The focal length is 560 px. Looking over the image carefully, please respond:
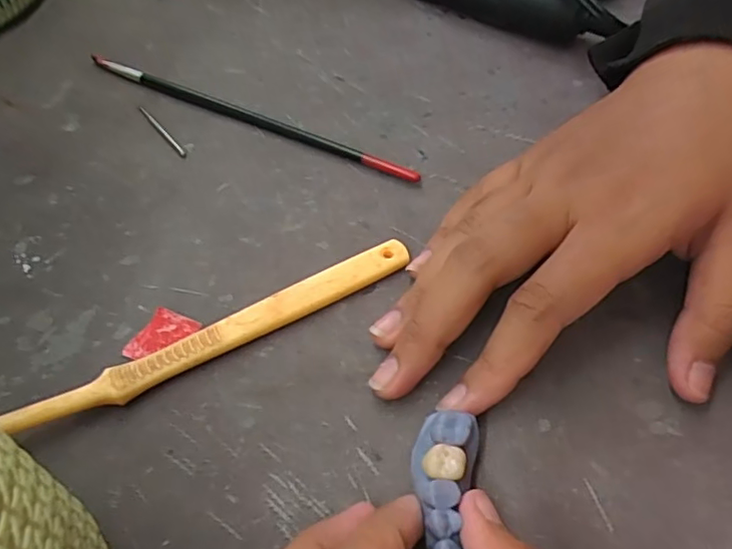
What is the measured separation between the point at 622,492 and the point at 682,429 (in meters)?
0.030

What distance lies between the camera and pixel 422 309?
176 mm

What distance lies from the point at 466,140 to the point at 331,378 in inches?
4.91

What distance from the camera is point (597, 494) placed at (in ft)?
0.533

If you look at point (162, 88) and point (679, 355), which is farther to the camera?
point (162, 88)

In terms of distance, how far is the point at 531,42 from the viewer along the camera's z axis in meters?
0.288

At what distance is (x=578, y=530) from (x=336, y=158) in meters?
0.161

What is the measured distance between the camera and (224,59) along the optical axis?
10.85 inches

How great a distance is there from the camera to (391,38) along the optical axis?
287 mm

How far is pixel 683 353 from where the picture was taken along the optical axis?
0.575 feet

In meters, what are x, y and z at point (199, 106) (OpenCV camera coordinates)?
(-0.076, -0.076, 0.257)

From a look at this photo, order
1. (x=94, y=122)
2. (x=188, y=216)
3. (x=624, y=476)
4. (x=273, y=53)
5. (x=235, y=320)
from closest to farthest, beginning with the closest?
(x=624, y=476), (x=235, y=320), (x=188, y=216), (x=94, y=122), (x=273, y=53)

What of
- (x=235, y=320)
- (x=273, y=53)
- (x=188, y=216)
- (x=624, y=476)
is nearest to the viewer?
(x=624, y=476)

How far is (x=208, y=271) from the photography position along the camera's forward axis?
8.08 inches

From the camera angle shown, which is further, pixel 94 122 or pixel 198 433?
pixel 94 122

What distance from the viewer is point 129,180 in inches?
9.05

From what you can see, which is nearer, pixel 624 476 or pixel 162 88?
pixel 624 476

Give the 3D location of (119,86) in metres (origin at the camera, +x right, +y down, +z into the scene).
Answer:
(-0.115, -0.088, 0.265)

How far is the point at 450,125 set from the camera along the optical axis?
9.94 inches

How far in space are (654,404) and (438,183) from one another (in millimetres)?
113

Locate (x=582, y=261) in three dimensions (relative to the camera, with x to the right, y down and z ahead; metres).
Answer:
(0.064, -0.004, 0.166)

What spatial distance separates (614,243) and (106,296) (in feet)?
0.554

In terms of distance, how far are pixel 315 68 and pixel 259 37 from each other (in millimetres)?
39
